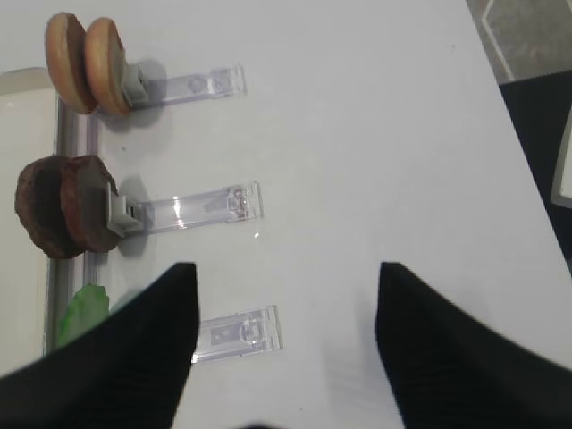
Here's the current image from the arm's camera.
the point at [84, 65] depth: 41.6 centimetres
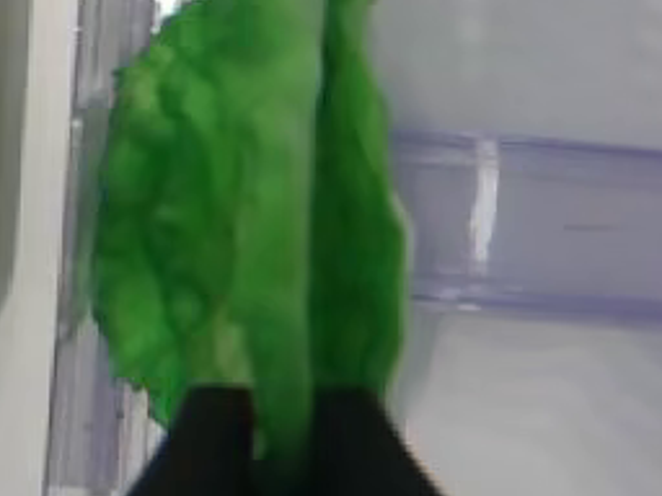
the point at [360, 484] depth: 9.7 centimetres
